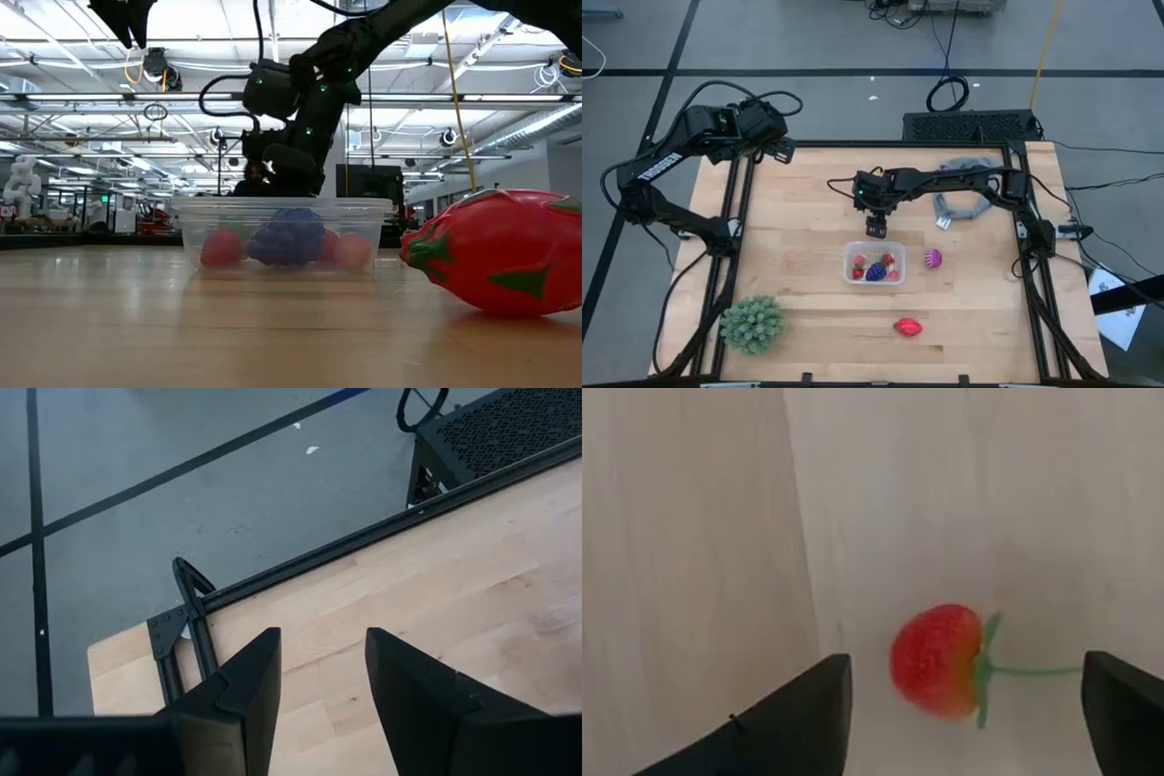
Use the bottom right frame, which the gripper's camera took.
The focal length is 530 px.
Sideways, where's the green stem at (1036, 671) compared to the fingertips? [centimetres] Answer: right 2.0 cm
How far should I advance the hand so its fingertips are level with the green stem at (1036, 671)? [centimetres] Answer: 2.3 cm
